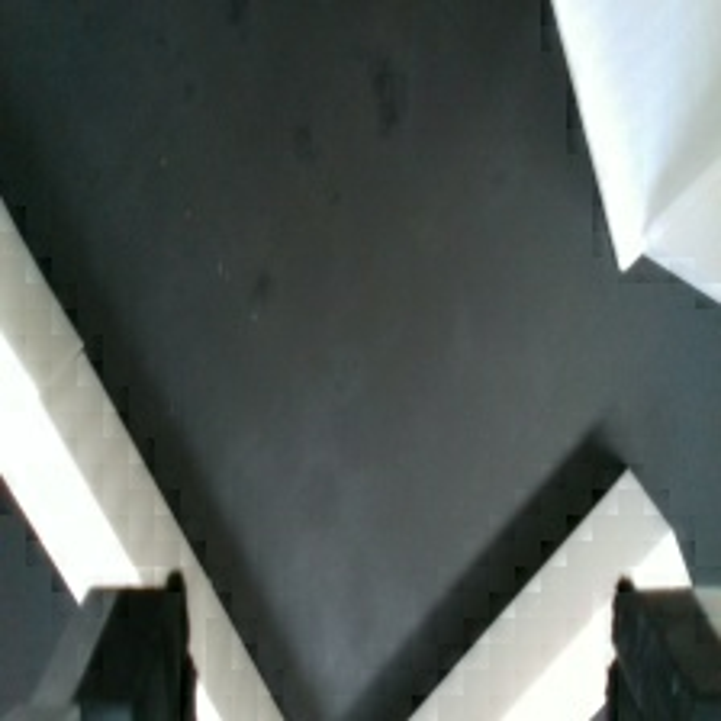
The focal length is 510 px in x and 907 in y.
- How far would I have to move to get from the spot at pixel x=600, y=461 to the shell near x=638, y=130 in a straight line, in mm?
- Approximately 74 millimetres
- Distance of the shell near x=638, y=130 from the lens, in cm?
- Approximately 18 centimetres
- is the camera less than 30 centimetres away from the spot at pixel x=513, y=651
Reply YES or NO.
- YES
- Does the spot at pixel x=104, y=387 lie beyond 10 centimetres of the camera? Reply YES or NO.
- YES
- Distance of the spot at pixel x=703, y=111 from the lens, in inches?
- Approximately 7 inches
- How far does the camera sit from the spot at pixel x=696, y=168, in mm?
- Approximately 186 millimetres
